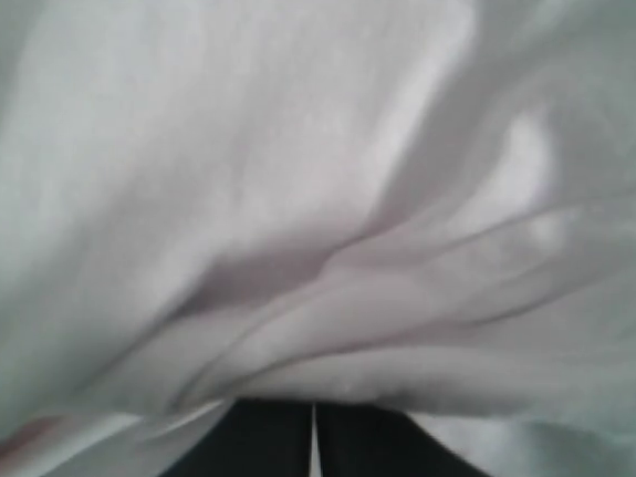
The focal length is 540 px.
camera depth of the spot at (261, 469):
0.07 m
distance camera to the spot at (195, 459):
0.07 m
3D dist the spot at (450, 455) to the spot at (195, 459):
0.03 m
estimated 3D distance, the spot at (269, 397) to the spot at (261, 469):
0.02 m
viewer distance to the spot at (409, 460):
0.07 m
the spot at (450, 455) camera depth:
0.07 m
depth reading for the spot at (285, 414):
0.08 m
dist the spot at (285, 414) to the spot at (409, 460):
0.02 m
